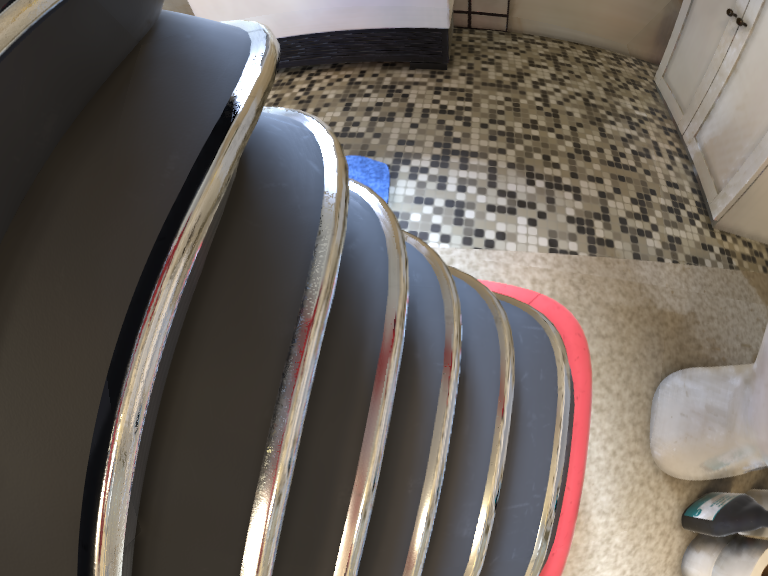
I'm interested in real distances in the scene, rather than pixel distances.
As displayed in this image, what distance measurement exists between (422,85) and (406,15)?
0.215m

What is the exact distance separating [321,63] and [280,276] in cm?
113.9

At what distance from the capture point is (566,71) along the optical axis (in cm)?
89.9

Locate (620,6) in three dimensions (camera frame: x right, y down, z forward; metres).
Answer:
(0.816, -0.971, 0.773)

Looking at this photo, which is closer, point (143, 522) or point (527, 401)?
point (143, 522)

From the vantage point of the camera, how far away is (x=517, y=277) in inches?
25.36

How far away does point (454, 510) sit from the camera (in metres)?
0.219

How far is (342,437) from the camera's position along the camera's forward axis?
0.148m

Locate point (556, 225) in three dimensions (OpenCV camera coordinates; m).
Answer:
(0.357, -0.129, 0.678)

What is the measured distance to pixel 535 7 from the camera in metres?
0.904

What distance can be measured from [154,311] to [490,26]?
141.8 cm

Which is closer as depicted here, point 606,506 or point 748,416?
point 748,416

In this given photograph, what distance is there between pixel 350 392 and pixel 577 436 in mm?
290

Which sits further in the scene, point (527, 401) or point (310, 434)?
point (527, 401)

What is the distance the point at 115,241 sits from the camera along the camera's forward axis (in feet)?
0.198

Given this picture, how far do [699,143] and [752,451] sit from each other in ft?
2.575

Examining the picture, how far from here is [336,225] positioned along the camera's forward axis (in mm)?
133

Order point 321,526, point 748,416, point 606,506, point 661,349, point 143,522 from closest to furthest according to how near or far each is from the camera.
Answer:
point 143,522
point 321,526
point 748,416
point 606,506
point 661,349

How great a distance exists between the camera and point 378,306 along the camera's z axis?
0.576ft

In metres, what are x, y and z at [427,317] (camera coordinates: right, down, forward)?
(0.027, 0.019, 0.225)

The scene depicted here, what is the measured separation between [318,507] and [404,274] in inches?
4.77

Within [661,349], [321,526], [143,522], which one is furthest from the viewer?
[661,349]

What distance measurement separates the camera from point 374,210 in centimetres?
20.3
